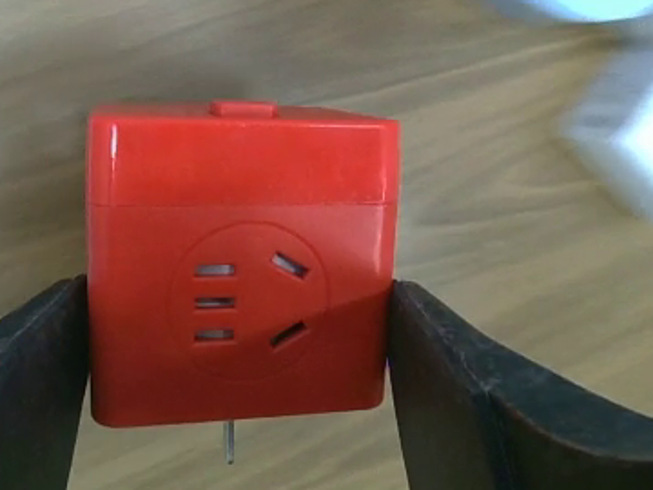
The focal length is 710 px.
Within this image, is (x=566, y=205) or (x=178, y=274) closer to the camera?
(x=178, y=274)

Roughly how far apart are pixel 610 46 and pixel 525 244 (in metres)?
0.08

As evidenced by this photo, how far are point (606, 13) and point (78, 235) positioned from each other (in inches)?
6.62

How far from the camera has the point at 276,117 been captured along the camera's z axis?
134 mm

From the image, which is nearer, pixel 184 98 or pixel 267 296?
pixel 267 296

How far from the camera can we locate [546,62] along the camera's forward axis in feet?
0.81

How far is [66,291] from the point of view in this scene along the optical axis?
133mm

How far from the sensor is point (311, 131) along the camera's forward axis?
130 millimetres

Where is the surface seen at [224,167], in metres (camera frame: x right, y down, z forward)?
(-0.019, -0.014, 0.127)

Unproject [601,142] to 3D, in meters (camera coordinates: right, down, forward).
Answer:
(0.088, -0.033, 0.234)

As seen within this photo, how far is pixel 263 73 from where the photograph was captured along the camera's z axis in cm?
20.6

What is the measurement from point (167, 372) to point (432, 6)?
15.0cm

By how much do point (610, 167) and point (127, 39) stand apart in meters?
0.16

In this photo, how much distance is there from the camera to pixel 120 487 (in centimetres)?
21.6

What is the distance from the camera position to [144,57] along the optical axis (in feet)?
0.63

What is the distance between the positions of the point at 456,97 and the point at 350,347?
122mm

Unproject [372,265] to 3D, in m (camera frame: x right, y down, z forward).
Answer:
(0.009, 0.004, 0.138)

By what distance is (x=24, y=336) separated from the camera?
0.11 meters

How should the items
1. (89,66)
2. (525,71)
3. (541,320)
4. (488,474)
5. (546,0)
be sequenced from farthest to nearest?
(541,320) > (525,71) > (546,0) > (89,66) > (488,474)

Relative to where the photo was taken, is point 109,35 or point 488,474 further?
point 109,35

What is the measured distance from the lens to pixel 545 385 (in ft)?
0.30

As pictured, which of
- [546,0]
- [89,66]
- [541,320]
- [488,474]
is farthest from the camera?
[541,320]

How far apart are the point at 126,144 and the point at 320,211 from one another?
37 millimetres
